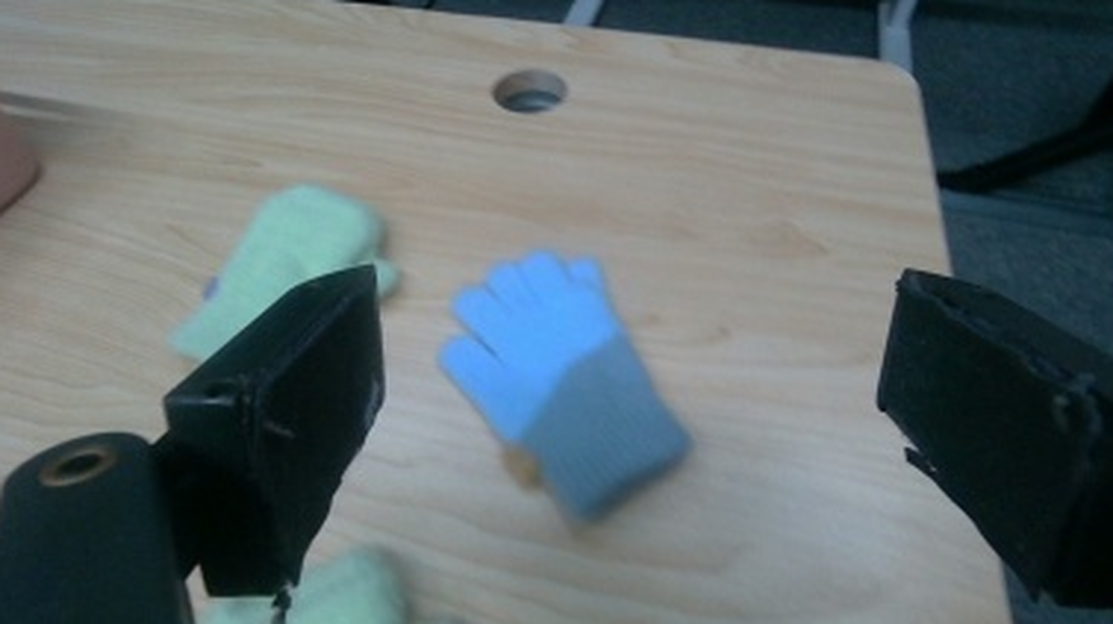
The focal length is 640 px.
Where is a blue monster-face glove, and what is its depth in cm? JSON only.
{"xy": [543, 366], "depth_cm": 27.7}
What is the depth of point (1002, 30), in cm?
152.9
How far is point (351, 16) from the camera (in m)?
0.492
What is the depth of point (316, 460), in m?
0.074
